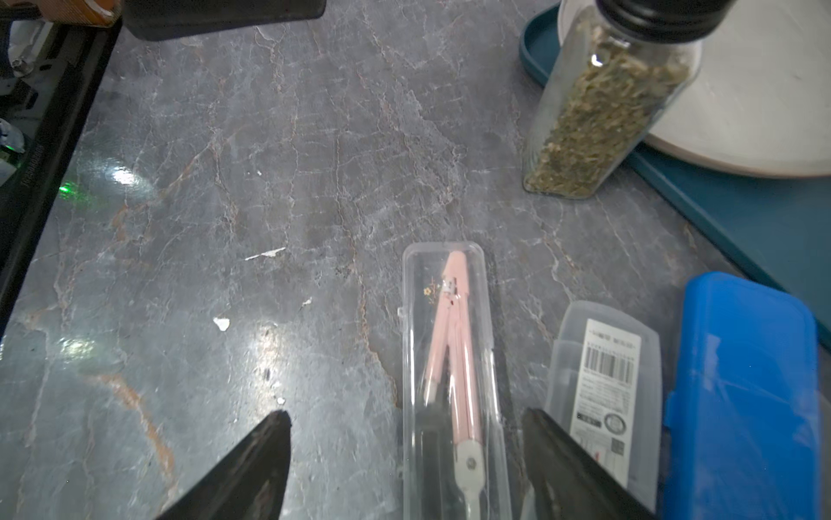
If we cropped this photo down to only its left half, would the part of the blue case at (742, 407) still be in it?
no

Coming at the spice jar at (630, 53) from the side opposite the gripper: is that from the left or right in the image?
right

